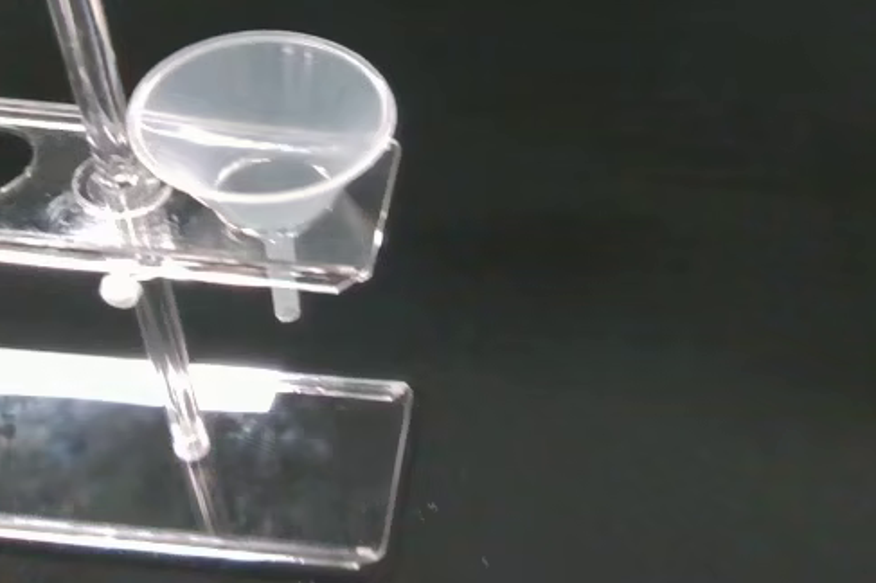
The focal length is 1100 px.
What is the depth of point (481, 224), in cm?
64.9
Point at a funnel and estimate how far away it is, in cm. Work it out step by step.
Pixel: (267, 128)
Opposite edges: (187, 194), (335, 45)
Size in pixels = sqrt((335 - 187)^2 + (194 - 45)^2) = 210 px
Actual size: about 7.6 cm
Distance = focal length * actual size / size in pixels = 1100 * 7.6 / 210 = 39.8 cm
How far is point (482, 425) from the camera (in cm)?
54.2
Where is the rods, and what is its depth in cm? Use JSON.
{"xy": [78, 18], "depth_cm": 37.1}
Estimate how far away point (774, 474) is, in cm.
52.7
